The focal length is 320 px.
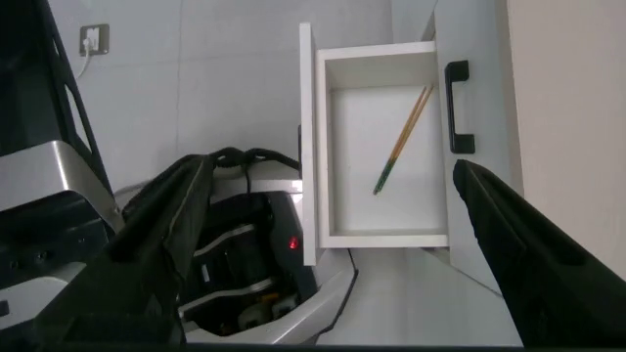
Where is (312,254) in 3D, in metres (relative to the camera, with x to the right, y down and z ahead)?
(0.000, 0.117, 0.470)

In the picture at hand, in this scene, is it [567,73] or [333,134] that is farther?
[333,134]

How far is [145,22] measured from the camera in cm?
116.3

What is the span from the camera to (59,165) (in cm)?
27.8

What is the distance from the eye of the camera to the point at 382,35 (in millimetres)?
983

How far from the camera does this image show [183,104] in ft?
3.62

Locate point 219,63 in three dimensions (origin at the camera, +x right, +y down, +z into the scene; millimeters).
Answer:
(-318, -385, 1088)

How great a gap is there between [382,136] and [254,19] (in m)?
0.72

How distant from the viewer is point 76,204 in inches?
11.48

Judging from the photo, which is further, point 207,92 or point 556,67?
point 207,92

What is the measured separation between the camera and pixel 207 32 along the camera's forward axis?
1.11 meters

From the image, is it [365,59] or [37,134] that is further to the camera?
[365,59]

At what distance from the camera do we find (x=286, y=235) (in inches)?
31.22

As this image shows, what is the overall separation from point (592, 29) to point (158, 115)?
3.821ft

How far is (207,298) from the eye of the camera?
0.76m

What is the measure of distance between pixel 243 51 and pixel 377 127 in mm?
660

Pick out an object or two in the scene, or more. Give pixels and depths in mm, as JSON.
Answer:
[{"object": "open white drawer", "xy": [362, 157], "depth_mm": 628}]

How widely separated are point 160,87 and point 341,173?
0.83m
